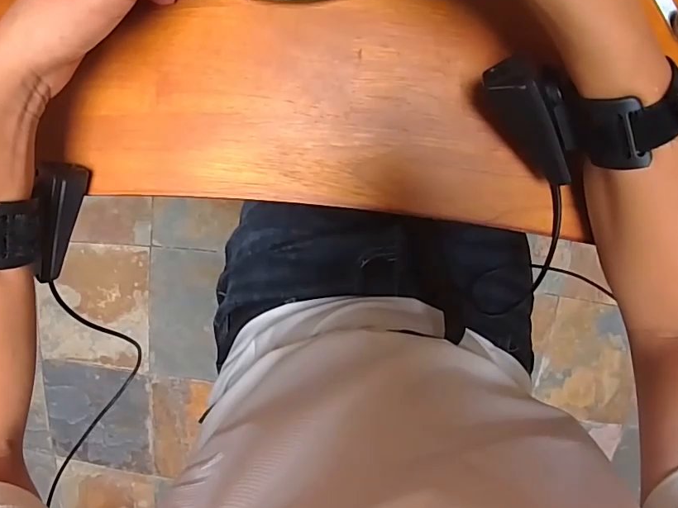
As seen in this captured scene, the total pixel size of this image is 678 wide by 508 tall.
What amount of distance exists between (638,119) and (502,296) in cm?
34.9

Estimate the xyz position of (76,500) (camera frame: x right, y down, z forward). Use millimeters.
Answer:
(-754, 695, 1187)

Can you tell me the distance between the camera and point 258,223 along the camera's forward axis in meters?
0.528

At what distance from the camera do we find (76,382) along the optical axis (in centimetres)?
113.7

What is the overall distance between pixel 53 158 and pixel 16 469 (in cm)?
19.4

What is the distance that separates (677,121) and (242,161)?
23.0 centimetres

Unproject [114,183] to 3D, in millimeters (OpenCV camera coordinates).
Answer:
(-135, -47, 286)

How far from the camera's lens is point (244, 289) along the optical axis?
1.647 feet

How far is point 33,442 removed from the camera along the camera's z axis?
45.54 inches

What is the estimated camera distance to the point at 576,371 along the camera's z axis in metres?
1.140

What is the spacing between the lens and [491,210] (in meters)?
0.292

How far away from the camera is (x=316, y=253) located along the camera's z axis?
47.9cm

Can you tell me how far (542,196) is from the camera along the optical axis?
287mm

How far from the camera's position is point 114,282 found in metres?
1.083

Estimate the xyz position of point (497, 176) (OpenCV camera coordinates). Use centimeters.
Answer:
(9.4, -4.8, 28.8)
